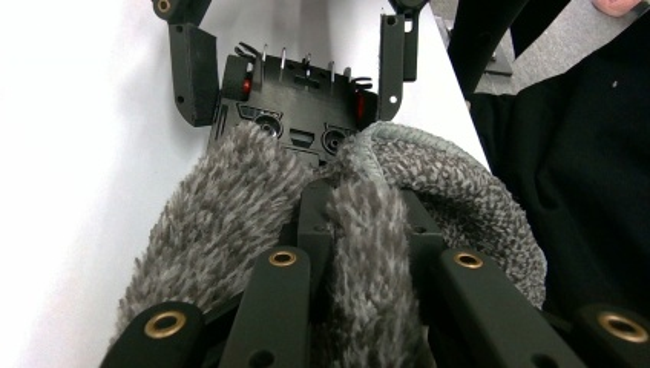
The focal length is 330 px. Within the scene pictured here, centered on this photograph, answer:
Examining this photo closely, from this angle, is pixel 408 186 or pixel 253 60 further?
pixel 253 60

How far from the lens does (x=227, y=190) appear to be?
8.3 cm

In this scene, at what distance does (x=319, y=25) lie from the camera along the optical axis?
21.7 centimetres

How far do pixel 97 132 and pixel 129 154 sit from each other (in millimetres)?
20

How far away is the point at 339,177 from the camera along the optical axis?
0.281 ft

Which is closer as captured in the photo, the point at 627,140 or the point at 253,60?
the point at 253,60

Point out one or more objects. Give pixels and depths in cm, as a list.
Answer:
- grey cloth (230, 207): 8.2 cm

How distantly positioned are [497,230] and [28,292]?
0.517 ft

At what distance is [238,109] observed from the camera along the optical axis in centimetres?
11.8

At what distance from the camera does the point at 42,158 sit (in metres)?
0.14

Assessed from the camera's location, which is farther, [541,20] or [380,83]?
[541,20]

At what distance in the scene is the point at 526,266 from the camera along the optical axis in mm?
87

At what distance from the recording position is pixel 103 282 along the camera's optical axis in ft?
0.41

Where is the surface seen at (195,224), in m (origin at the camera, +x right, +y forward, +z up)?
(-0.031, 0.080, -0.010)

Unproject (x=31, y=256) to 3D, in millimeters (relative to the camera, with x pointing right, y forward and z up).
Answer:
(-110, 124, -28)

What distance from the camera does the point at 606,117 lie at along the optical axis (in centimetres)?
26.3

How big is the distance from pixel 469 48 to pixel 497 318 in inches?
17.70

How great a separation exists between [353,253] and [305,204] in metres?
0.02
